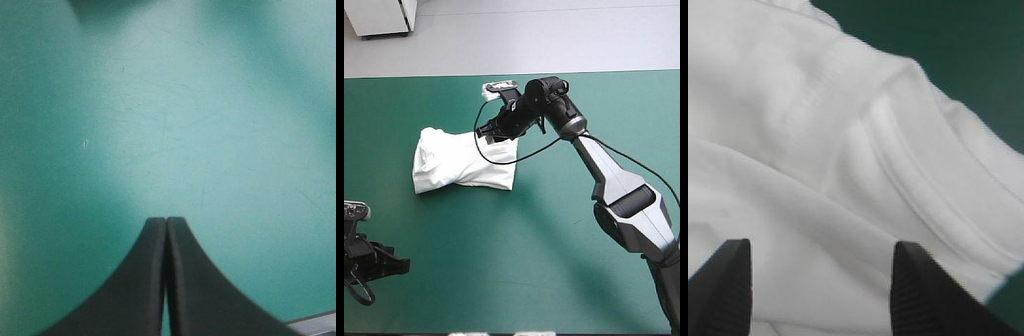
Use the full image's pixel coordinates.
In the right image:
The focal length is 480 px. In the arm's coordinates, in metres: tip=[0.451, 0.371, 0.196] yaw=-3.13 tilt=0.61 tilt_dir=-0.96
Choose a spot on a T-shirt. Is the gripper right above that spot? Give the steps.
T-shirt: pixel (699, 132)
Spot straight below the gripper: (879, 255)
Gap right in the picture ≈ -0.077 m
Gap up in the picture ≈ 0.049 m
Picture right, in the arm's axes = (cos(yaw), sin(yaw)) = (cos(-3.13), sin(-3.13)) = (-1.000, -0.012)
Picture up, in the arm's axes = (-sin(yaw), cos(yaw)) = (0.012, -1.000)
Move = gap right · picture right + gap up · picture up = -0.077 · (-1.000, -0.012) + 0.049 · (0.012, -1.000) = (0.078, -0.048) m
Target = tip + move = (0.451, 0.371) + (0.078, -0.048) = (0.529, 0.323) m
Distance to move = √(0.078² + (-0.048)²) = 0.092 m
Lined up (within 0.02 m)? 0.092 ≥ 0.02, so no
